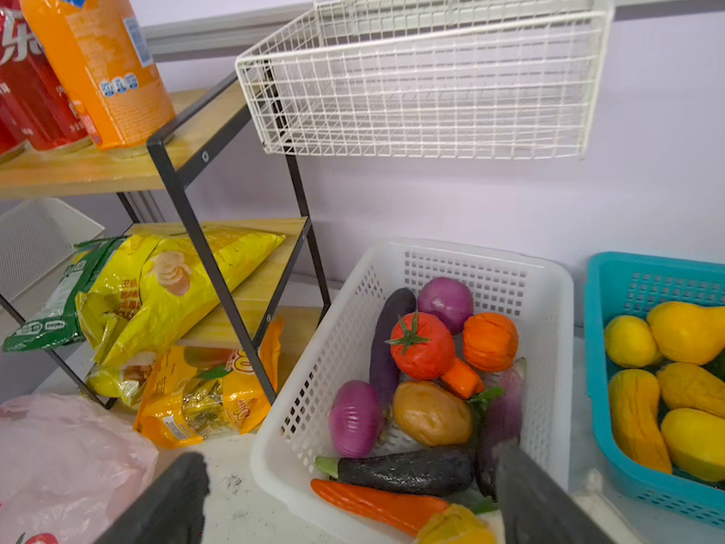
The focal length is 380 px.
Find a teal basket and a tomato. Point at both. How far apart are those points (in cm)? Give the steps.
Teal basket: at (631, 281), depth ≈ 46.0 cm
Tomato: at (422, 342), depth ≈ 43.2 cm
Difference across the image ≈ 26.9 cm
Depth difference = 46.0 - 43.2 = 2.8 cm
Straight-line distance = √(difference across the image² + depth difference²) = √(26.9² + 2.8²) = 27.0 cm
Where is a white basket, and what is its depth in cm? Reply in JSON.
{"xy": [519, 286], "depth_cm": 49.5}
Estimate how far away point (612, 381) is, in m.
0.416
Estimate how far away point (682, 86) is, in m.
0.344
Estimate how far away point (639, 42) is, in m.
0.337
